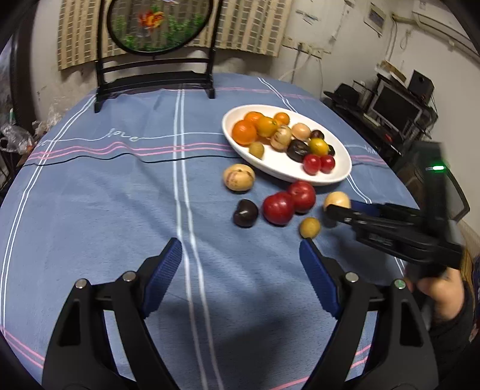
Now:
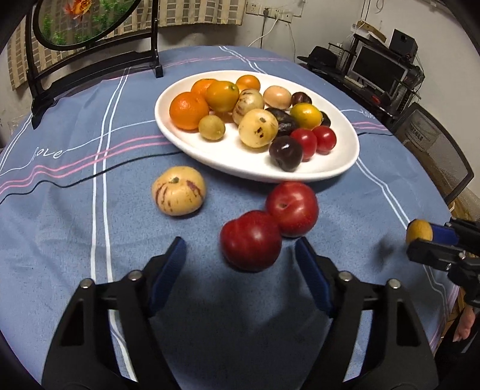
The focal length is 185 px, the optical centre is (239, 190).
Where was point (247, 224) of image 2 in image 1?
[279, 198]
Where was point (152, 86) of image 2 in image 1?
[208, 106]
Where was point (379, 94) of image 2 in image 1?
[394, 133]
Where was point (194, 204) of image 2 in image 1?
[248, 185]
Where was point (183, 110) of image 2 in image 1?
[241, 131]
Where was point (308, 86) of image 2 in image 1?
[325, 125]
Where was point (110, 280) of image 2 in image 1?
[189, 218]
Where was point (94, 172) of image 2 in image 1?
[174, 158]
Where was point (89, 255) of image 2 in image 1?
[175, 203]
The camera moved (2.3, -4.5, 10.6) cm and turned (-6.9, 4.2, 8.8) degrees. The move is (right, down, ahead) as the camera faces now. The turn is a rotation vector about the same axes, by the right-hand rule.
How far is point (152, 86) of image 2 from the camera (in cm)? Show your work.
Match in image 1: (208, 106)
Lens distortion: too large to triangulate
Estimated depth ≈ 28.2 cm
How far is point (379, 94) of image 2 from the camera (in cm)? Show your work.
Match in image 1: (394, 133)
Lens distortion: too large to triangulate
Estimated depth ≈ 91.3 cm
